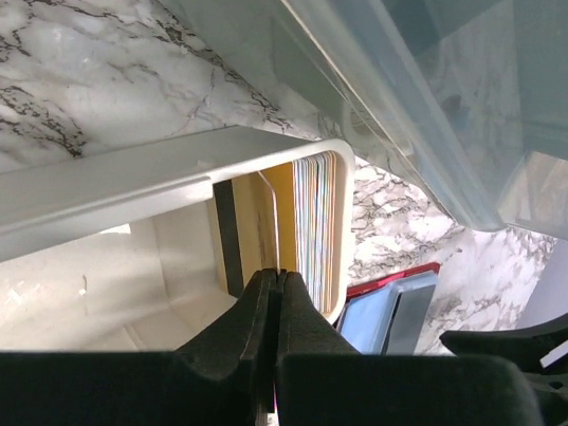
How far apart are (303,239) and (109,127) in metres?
0.089

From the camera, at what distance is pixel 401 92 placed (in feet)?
0.287

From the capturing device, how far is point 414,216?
0.343 meters

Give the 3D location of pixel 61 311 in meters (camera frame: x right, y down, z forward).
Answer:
(-0.093, 0.041, 0.175)

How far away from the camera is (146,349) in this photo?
0.603 feet

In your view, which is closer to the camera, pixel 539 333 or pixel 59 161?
pixel 59 161

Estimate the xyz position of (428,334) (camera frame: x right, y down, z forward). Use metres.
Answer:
(0.164, 0.137, 0.457)

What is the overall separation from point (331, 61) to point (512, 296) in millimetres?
657

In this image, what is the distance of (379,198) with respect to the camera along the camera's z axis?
302 mm

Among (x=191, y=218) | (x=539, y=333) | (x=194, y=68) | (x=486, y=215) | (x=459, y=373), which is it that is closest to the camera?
(x=459, y=373)

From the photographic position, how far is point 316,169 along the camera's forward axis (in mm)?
163

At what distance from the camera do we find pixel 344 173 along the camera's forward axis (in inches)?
6.63

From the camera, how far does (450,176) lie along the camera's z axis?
0.114m

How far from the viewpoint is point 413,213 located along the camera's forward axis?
0.339 metres

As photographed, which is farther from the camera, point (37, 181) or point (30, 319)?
point (30, 319)

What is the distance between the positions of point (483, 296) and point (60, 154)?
52.6 centimetres

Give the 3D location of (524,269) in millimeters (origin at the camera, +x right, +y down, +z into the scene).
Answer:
(362, 84, 605)

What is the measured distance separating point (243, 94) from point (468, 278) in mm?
381

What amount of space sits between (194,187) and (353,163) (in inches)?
2.80

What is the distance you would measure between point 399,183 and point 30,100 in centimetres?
24.0

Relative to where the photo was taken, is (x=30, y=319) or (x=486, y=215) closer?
(x=486, y=215)

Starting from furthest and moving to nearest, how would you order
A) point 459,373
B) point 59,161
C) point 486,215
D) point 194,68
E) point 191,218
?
point 191,218 → point 194,68 → point 59,161 → point 486,215 → point 459,373

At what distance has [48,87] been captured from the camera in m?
0.150
